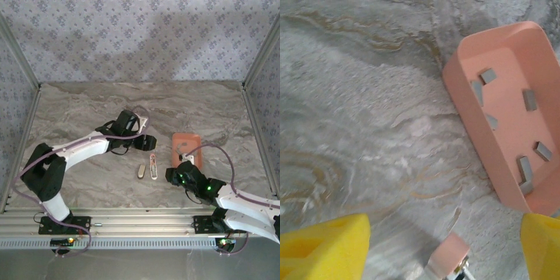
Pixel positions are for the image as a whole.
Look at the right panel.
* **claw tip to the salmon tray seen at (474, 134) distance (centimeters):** 14
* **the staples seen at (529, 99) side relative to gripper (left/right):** right
